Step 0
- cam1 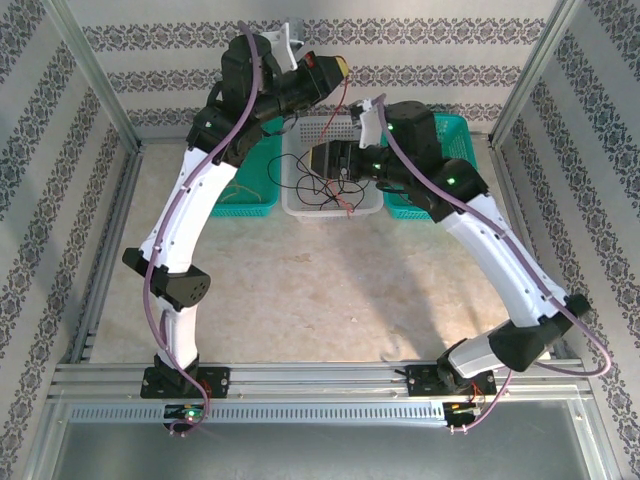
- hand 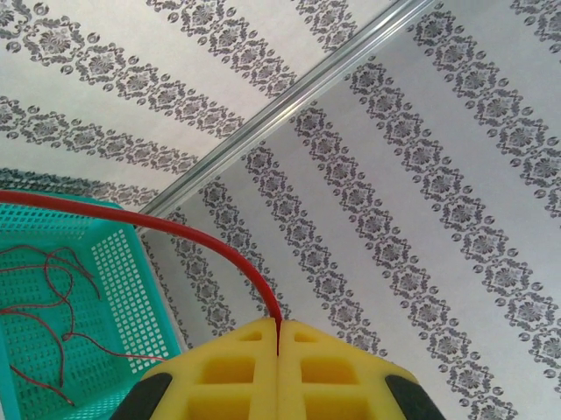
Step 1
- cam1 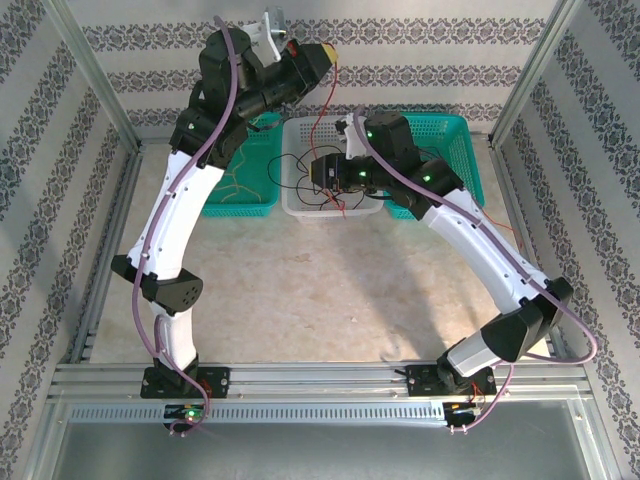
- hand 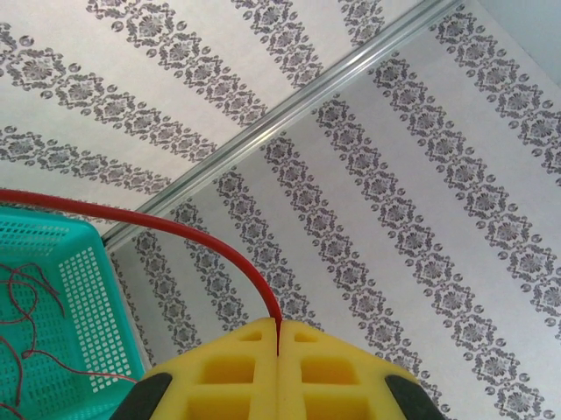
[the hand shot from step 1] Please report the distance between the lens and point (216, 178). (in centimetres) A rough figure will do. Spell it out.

Seventy-nine centimetres

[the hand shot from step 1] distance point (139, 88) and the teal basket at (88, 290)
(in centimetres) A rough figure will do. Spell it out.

Thirty-eight centimetres

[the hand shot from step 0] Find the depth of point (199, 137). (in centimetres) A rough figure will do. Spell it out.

Sixty-nine centimetres

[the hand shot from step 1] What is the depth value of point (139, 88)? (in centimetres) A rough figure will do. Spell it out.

Fifty-one centimetres

